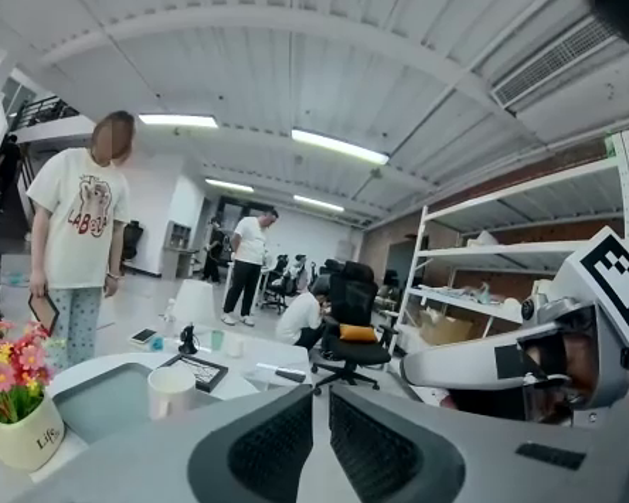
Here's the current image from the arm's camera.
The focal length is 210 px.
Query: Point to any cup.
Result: [169, 390]
